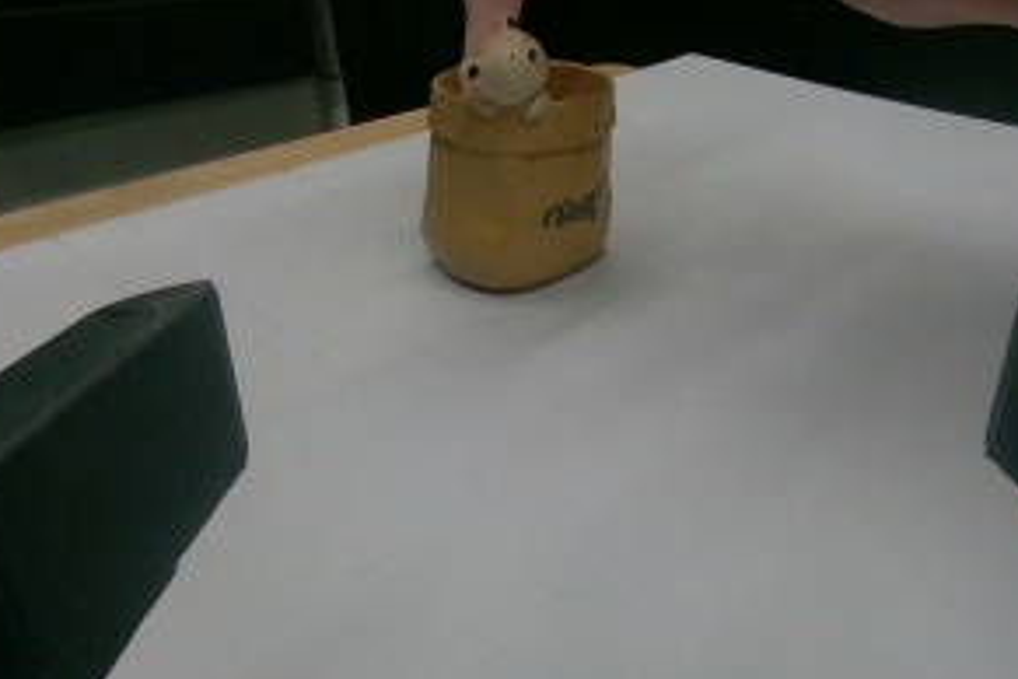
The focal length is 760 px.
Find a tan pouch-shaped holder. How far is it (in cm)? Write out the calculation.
Pixel: (519, 204)
Edges: (429, 172), (607, 179)
Size in pixels = √((607 − 429)² + (179 − 172)²) = 178 px
True size ≈ 7.4 cm
Distance from the camera = focal length × true size / size in pixels = 760 × 7.4 / 178 = 31.6 cm
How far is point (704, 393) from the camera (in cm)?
26.7
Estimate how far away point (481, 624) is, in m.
0.186
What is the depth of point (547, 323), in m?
0.304
